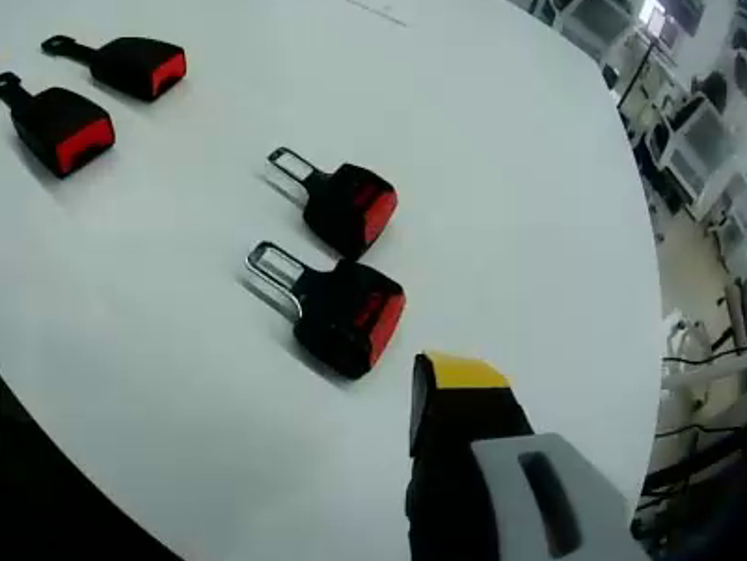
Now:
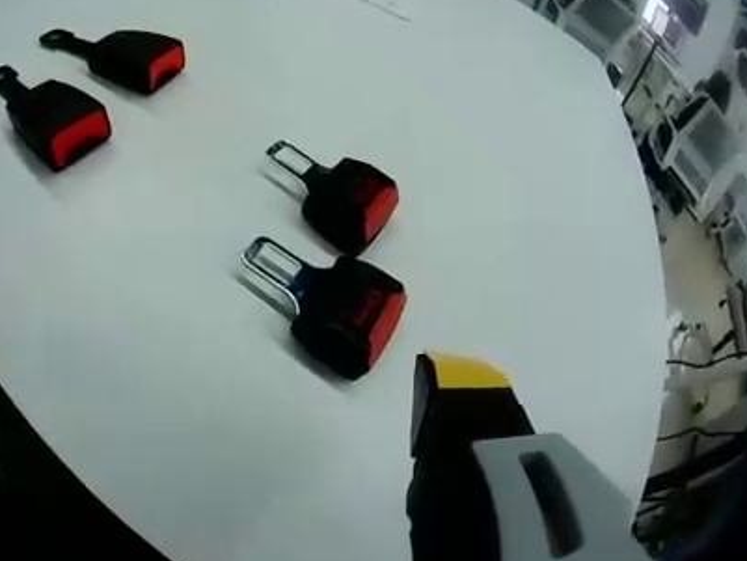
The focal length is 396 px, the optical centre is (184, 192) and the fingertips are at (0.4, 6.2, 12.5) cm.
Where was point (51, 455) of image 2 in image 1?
[58, 454]
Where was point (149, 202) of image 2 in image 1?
[153, 211]
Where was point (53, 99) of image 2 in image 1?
[56, 106]
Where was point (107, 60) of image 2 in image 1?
[109, 67]
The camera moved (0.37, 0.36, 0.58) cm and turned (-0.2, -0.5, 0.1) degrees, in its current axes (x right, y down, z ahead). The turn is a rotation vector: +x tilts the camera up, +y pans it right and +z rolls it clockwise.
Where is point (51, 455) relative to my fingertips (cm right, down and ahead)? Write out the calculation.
In image 1: (58, 454)
Lens distortion: too large to triangulate
Depth ≈ 14.6 cm
Right of the camera ≈ -6.2 cm
Down from the camera ≈ 12.2 cm
Offset = (right, down, depth) - fingertips = (-6.2, 12.2, 14.6) - (0.4, 6.2, 12.5) = (-6.6, 6.0, 2.1) cm
Is that point where the fingertips would close? no
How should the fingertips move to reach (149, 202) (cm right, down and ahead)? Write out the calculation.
In image 1: (153, 211)
Lens distortion: small
Without the rotation = (153, 211) rotated by (0.2, 0.5, -0.1) degrees = (157, 210)
Disparity in x = 157 - 149 = 8 px, too small to triangulate
Depth ≈ 24.7 cm
Right of the camera = (x - centre x) · depth / focal length = (149 - 184) · 24.7 / 396 = -2.2 cm
Down from the camera = (y - centre y) · depth / focal length = (202 - 192) · 24.7 / 396 = 0.6 cm
Offset = (right, down, depth) - fingertips = (-2.2, 0.6, 24.7) - (0.4, 6.2, 12.5) = (-2.6, -5.6, 12.2) cm
Is that point where the fingertips would close? no
